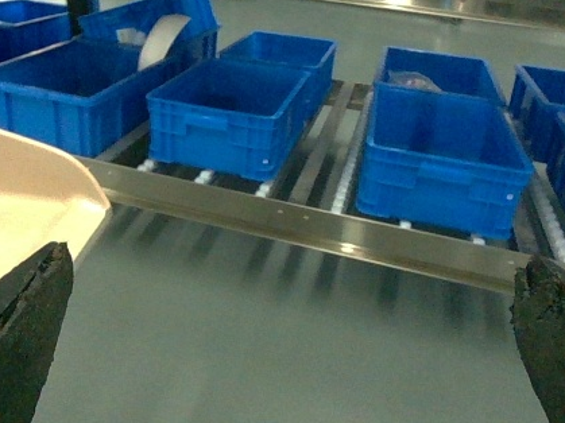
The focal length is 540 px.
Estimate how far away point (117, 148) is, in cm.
135.1
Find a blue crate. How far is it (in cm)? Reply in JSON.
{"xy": [445, 175], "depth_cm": 106.1}
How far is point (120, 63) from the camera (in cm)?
168.5
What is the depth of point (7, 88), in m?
1.280
